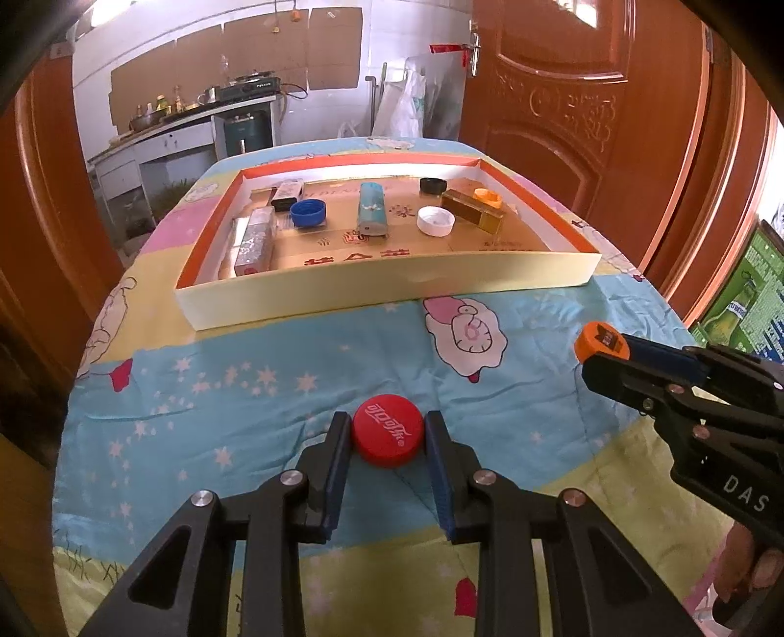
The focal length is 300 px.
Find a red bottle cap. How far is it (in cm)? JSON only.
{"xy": [388, 430], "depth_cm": 11.4}
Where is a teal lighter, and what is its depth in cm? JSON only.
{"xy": [373, 209], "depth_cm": 22.8}
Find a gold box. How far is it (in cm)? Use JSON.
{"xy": [473, 211], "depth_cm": 24.3}
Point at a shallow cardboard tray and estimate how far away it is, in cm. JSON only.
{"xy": [392, 287], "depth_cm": 17.2}
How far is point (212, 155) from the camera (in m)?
1.349
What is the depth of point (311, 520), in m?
0.066
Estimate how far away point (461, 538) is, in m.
0.066
